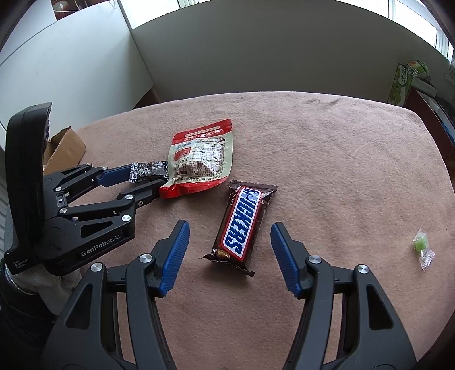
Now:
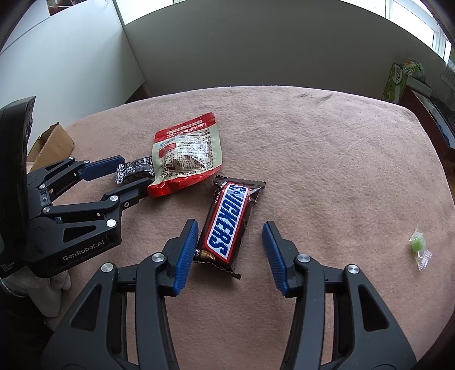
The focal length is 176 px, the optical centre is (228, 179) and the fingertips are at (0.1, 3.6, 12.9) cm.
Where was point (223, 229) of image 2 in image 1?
[238, 229]
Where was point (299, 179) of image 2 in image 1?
[308, 182]
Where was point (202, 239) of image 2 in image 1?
[218, 239]
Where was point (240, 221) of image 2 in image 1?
[254, 222]
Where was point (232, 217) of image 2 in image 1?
[247, 218]
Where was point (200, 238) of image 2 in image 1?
[216, 238]
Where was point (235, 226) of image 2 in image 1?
[249, 227]
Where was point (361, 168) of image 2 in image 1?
[367, 172]
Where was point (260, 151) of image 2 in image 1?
[271, 156]
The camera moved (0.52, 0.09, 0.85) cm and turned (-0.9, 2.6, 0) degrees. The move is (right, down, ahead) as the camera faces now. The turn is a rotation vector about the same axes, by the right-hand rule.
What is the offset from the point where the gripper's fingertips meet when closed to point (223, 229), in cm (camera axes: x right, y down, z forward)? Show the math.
In image 1: (238, 229)
Lens distortion: small
Without the rotation = (238, 229) rotated by (0.9, -2.6, 0) degrees = (230, 226)
Parallax in x = 230 - 223 = 7 px, too small to triangulate
Estimated depth: about 11.1 cm
Right of the camera = (x - centre x) * depth / focal length = (223 - 228) * 11.1 / 176 = -0.3 cm
Down from the camera = (y - centre y) * depth / focal length = (229 - 179) * 11.1 / 176 = 3.2 cm
From the fingertips = (right, down, depth) - fingertips = (-0.3, 3.2, 11.1) - (0.1, 3.6, 12.9) = (-0.4, -0.4, -1.8) cm
Between the fingers? yes
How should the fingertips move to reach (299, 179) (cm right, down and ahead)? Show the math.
In image 1: (308, 182)
Lens distortion: small
Without the rotation = (308, 182) rotated by (0.9, -2.6, 0) degrees = (299, 179)
Parallax in x = 299 - 299 = 0 px, too small to triangulate
Estimated depth: about 14.2 cm
Right of the camera: about 6.0 cm
Down from the camera: about -0.1 cm
From the fingertips = (right, down, depth) - fingertips = (6.0, -0.1, 14.2) - (0.1, 3.6, 12.9) = (5.9, -3.7, 1.3) cm
Between the fingers? no
